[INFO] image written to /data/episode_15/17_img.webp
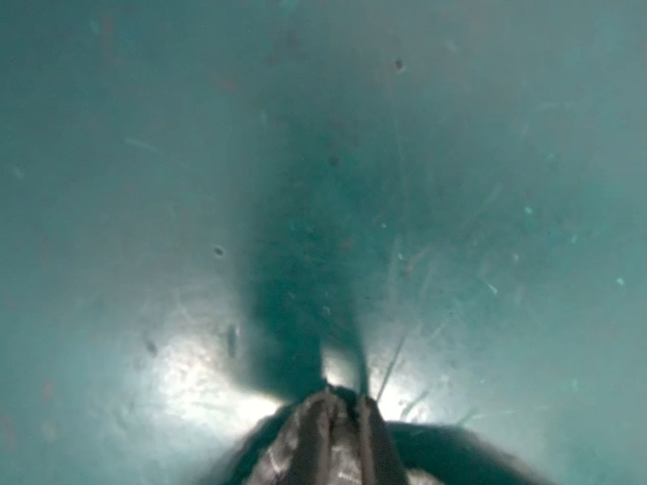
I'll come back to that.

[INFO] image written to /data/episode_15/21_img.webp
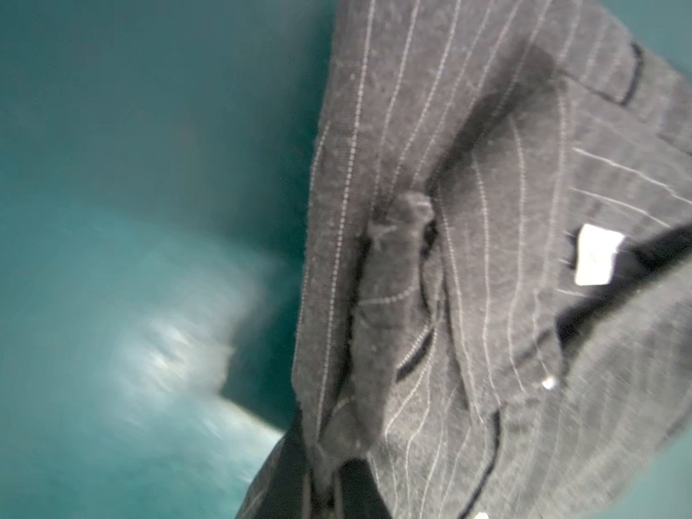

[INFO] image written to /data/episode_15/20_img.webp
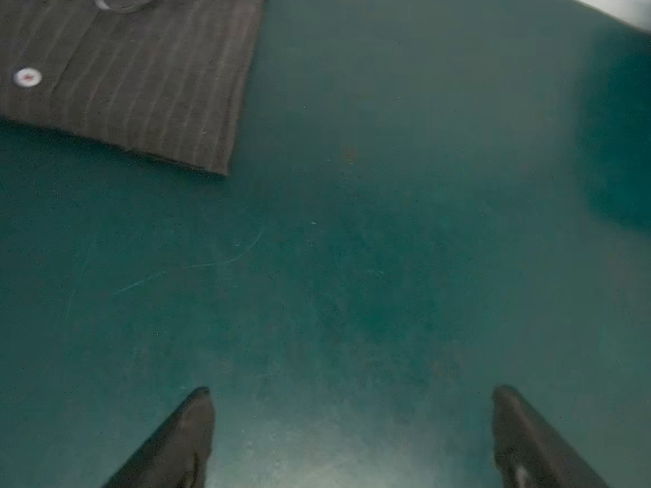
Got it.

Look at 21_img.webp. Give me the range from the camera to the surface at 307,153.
About 0.115 m.
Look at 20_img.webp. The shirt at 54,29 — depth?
About 0.252 m.
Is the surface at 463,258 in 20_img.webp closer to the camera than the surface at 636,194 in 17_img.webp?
No.
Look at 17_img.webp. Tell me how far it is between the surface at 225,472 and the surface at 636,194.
About 0.147 m.
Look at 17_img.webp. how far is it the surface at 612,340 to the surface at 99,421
About 0.160 m.
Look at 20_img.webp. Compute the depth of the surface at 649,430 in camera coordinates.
About 0.361 m.
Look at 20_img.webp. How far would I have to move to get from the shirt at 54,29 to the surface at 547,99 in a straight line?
About 0.469 m.
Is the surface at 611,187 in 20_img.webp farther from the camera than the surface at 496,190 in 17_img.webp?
Yes.
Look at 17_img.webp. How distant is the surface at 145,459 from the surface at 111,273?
About 0.056 m.
